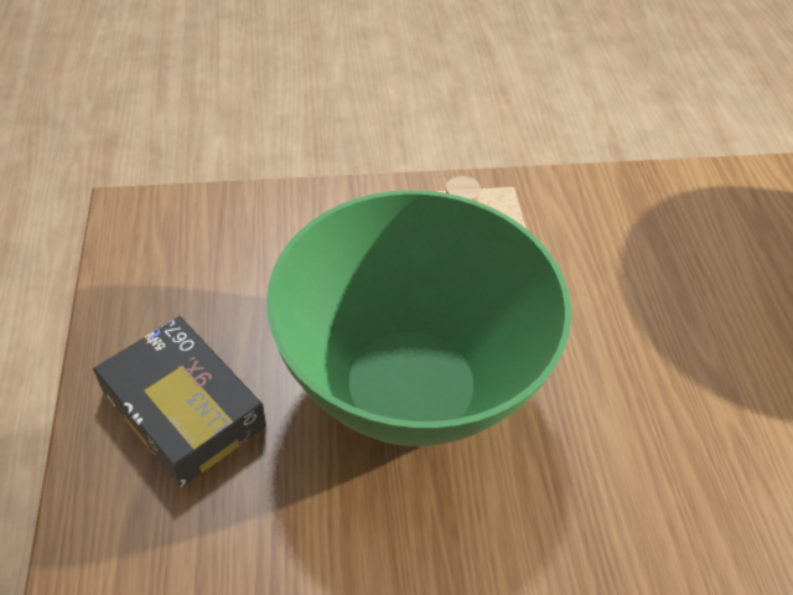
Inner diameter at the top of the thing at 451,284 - 12.6 cm
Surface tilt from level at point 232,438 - 90°
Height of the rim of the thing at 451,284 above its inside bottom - 6.8 cm
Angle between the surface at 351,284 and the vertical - 29°
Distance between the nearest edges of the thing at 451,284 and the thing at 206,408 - 2.4 cm
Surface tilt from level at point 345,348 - 56°
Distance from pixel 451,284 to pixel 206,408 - 13.5 cm
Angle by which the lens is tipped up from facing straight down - 39°
